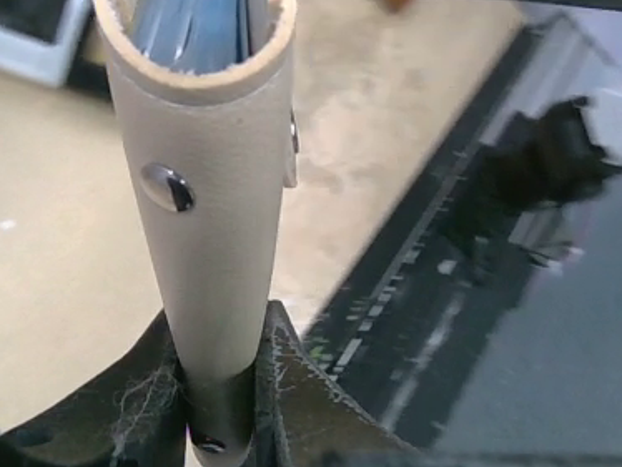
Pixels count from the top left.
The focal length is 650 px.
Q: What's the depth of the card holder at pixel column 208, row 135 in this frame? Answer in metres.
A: 0.066
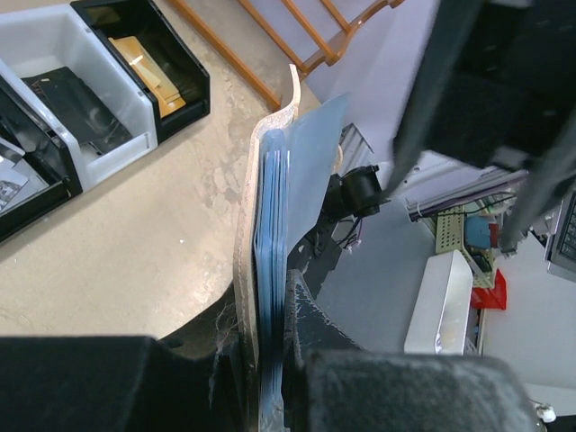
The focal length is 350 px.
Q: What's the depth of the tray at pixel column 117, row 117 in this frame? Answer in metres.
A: 0.466
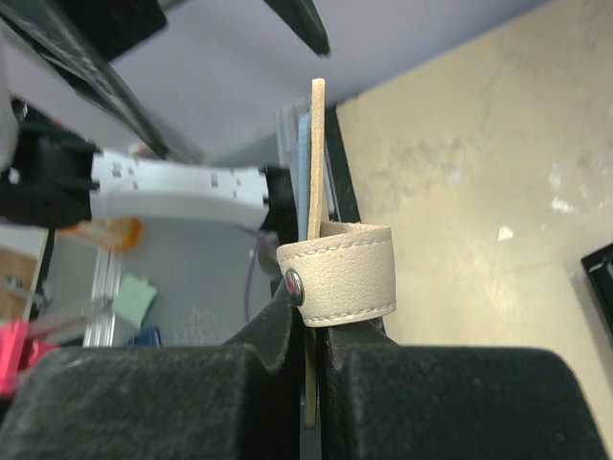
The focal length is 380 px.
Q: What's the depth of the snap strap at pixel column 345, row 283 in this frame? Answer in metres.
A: 0.089
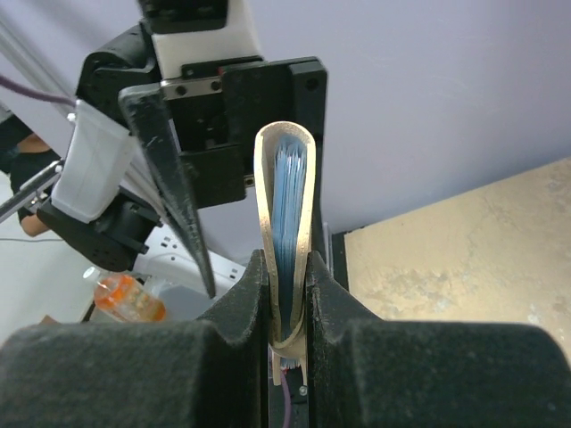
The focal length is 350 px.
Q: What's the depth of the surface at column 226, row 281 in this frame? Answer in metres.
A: 0.502
